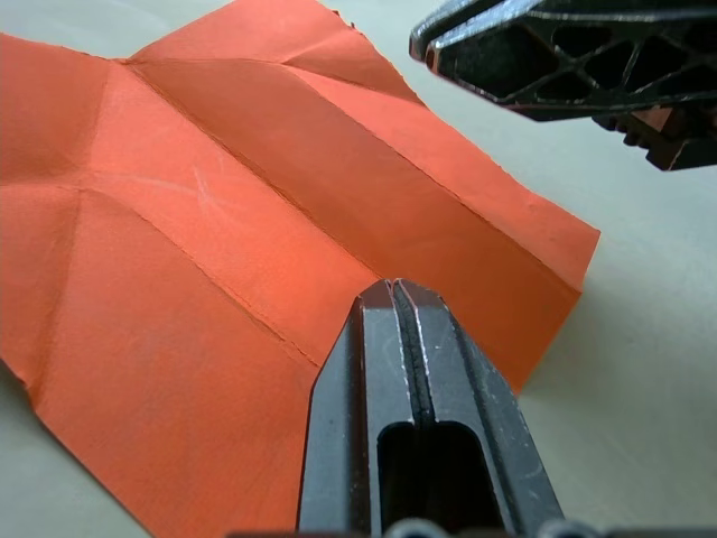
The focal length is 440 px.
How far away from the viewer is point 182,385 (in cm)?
8.4

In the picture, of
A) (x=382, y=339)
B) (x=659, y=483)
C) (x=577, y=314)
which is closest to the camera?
(x=382, y=339)

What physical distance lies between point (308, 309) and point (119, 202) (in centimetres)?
5.1

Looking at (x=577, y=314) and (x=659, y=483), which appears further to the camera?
(x=577, y=314)

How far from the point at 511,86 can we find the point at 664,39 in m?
0.028

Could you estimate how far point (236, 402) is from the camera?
8.4 centimetres

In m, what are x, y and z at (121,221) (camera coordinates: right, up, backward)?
(-0.054, 0.010, -0.100)

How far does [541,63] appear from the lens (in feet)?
0.284

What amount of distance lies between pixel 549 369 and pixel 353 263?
0.060 m

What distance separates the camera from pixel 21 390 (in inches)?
3.15

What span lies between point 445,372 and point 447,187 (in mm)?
89

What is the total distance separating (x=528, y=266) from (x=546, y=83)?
57 mm

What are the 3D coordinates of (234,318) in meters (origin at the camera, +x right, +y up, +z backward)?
(-0.026, -0.011, -0.094)

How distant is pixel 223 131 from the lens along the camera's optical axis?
129mm

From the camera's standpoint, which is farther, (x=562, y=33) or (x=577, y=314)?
(x=577, y=314)

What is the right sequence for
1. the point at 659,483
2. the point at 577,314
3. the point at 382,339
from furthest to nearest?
the point at 577,314 > the point at 659,483 > the point at 382,339

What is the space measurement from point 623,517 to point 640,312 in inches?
2.82

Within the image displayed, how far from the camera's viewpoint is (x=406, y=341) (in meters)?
0.071

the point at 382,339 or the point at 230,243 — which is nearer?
the point at 382,339

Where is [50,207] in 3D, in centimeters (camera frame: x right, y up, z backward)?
(-6.8, 1.3, -9.6)

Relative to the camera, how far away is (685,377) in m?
0.130

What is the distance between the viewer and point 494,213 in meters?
0.140

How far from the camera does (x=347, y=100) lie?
0.151 metres
